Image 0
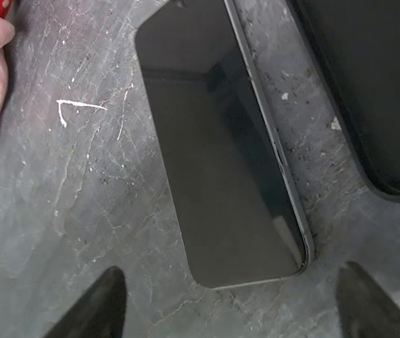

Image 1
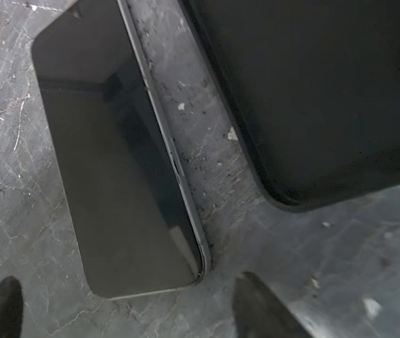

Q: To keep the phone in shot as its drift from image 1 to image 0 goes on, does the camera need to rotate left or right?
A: right
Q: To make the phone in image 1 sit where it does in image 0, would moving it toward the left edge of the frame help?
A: no
